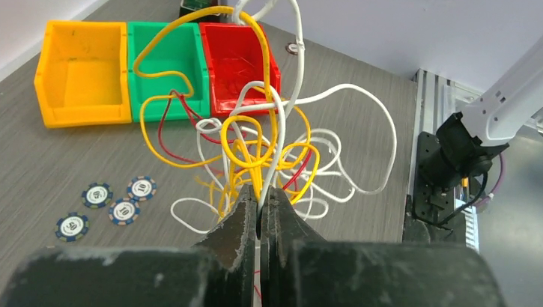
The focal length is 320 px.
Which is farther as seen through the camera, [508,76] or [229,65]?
[229,65]

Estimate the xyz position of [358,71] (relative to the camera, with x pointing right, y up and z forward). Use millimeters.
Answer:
(196, 185, 731)

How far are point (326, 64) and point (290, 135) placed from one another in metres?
0.232

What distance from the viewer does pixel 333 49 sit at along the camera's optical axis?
0.806 metres

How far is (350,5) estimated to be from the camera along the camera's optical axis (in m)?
0.715

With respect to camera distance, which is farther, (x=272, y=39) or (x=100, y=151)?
(x=272, y=39)

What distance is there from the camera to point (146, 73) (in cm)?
59.6

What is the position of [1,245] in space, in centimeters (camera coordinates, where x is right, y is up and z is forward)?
(-33.3, -11.4, 39.4)

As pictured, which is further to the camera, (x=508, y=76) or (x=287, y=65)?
(x=287, y=65)

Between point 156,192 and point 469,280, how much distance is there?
483 millimetres

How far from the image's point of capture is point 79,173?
466mm

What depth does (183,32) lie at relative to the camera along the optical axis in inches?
22.79

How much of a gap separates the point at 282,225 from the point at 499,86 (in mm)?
453

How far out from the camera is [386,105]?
2.241ft

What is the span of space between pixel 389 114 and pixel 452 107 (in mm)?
182

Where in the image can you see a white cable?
(280,138)

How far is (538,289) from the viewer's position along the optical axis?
504 mm

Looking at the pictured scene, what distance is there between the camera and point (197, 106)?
0.526m
